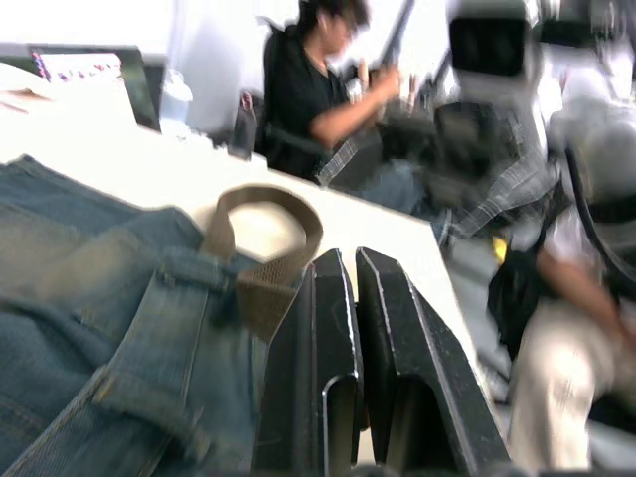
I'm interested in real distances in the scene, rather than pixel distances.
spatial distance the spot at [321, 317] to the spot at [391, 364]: 1.4cm
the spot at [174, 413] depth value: 18.7cm
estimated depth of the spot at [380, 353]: 6.5cm
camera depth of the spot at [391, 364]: 6.1cm
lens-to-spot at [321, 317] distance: 6.8cm
